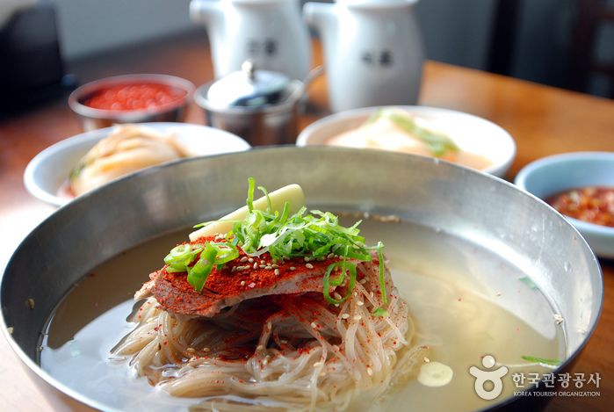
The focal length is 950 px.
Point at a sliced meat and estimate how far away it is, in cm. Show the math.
Pixel: (234, 285)
Endpoints: (136, 297), (336, 258)
Apparent size = sqrt((336 - 136)**2 + (297 - 258)**2) = 204 px
Real size ~ 7.9 cm
Depth = focal length * real size / apparent size = 950 * 7.9 / 204 = 36.8 cm
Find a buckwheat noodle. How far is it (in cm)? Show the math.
Pixel: (278, 350)
Endpoints: (114, 357), (425, 347)
Apparent size = sqrt((425 - 114)**2 + (357 - 347)**2) = 311 px
Real size ~ 12.2 cm
Depth = focal length * real size / apparent size = 950 * 12.2 / 311 = 37.3 cm
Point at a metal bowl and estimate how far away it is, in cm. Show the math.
Pixel: (133, 115)
Endpoints: (70, 107), (191, 97)
Apparent size = sqrt((191 - 70)**2 + (107 - 97)**2) = 121 px
Real size ~ 7.4 cm
Depth = focal length * real size / apparent size = 950 * 7.4 / 121 = 58.1 cm
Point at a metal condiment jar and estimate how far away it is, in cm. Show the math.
Pixel: (253, 104)
Endpoints: (195, 94), (297, 112)
Apparent size = sqrt((297 - 195)**2 + (112 - 94)**2) = 104 px
Real size ~ 6.1 cm
Depth = focal length * real size / apparent size = 950 * 6.1 / 104 = 55.7 cm
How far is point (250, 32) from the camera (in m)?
0.623
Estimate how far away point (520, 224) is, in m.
0.413
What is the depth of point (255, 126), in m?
0.550
